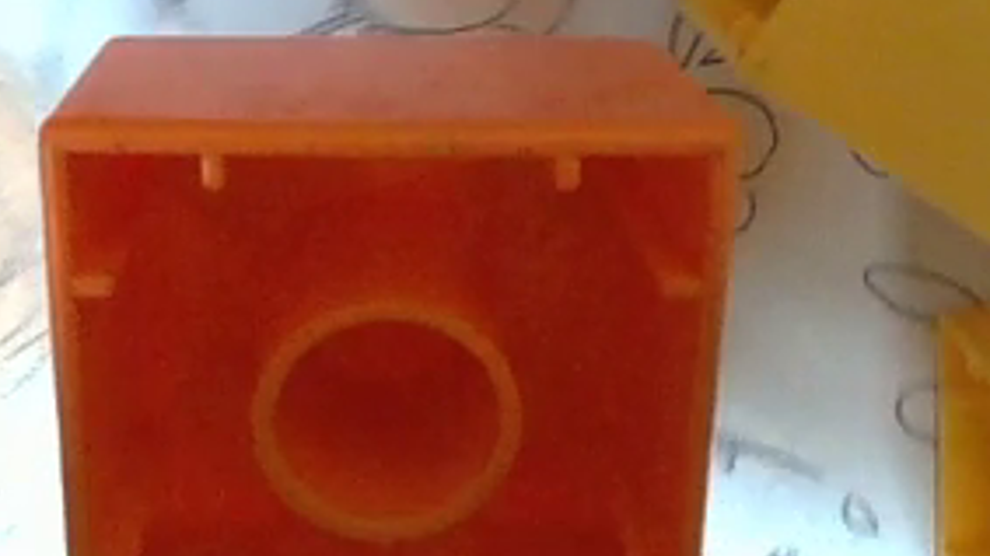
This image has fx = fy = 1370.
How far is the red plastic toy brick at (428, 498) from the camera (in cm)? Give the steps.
Physical span ≈ 3.1 cm
Edges: (68, 498), (701, 498)
Apparent span = 701 - 68 = 633 px
Depth = focal length · physical span / apparent span = 1370 · 3.1 / 633 = 6.7 cm
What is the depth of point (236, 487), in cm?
7.5
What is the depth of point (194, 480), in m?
0.074
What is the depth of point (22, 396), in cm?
12.9
